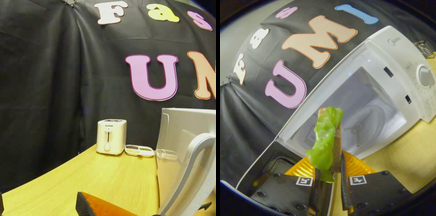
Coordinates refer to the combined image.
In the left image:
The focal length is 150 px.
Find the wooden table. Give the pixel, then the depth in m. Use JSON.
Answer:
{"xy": [88, 188], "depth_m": 0.331}

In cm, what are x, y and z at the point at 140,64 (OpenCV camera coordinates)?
(21.1, -27.7, 82.6)

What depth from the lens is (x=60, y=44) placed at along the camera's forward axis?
76.3cm

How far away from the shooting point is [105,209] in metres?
0.098

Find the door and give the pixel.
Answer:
[191,155]

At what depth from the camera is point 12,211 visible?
0.172 metres

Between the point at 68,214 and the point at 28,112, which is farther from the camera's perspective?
the point at 28,112

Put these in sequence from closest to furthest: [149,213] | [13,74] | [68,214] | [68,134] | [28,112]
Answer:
[68,214], [149,213], [13,74], [28,112], [68,134]

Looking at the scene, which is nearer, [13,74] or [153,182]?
[153,182]

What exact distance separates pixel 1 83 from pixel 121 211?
1.825 ft

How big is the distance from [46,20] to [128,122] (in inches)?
31.73

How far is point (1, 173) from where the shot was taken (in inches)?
15.78

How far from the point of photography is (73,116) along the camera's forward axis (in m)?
0.830

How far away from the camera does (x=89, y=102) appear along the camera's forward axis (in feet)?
2.961

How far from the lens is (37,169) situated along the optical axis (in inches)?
22.64

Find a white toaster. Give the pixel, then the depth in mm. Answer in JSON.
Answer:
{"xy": [111, 136], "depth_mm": 631}

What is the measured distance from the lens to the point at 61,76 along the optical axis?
0.763 metres

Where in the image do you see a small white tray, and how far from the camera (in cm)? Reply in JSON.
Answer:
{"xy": [139, 150], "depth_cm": 69.6}

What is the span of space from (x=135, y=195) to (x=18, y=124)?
501 millimetres

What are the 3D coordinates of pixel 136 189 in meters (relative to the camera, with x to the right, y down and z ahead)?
(0.102, 0.234, 0.348)

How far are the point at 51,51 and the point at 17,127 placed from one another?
1.558 feet
